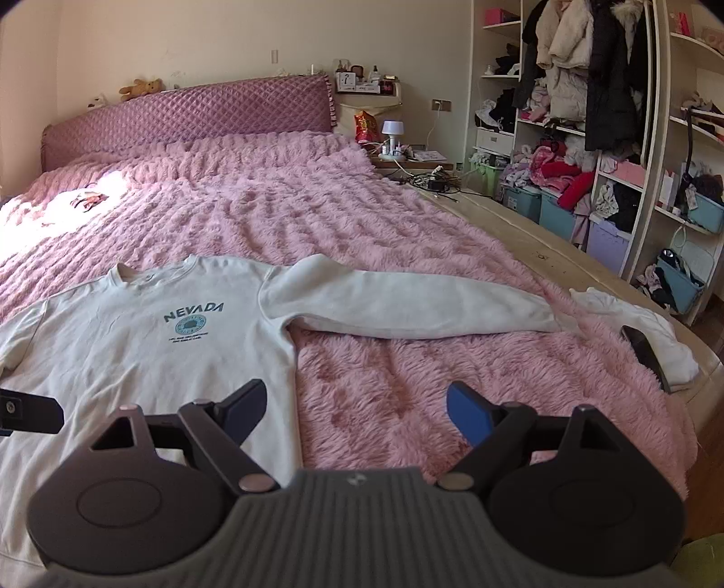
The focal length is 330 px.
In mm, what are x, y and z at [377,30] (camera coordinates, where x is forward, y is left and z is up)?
(1855, -145, 1991)

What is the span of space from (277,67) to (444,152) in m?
1.47

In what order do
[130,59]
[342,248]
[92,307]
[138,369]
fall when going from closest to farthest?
[138,369], [92,307], [342,248], [130,59]

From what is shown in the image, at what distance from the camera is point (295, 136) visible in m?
1.75

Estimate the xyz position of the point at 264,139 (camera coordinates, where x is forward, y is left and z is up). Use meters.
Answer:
(1.720, 0.531, 0.937)

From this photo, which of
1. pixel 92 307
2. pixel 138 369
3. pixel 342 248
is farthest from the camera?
pixel 342 248

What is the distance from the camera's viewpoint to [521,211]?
2.09 meters

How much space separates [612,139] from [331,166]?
143.3 centimetres

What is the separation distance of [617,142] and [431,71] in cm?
154.5

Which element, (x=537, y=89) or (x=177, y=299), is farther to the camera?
(x=537, y=89)

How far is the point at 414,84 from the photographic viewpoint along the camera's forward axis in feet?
7.09

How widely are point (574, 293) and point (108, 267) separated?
1.01 meters

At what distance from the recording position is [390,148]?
5.093ft

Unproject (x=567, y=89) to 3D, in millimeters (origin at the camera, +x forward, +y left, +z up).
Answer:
(1423, -1257, 1288)

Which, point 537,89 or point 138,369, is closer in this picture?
point 138,369

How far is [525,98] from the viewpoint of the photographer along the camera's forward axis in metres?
1.84

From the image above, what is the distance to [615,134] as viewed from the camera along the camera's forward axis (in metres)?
1.16

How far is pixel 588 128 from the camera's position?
1.33 m

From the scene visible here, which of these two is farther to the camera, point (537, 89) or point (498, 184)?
point (498, 184)

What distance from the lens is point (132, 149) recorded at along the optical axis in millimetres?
1585

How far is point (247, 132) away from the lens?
1.79 meters

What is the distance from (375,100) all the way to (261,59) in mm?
853

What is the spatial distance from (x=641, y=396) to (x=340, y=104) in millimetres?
2187
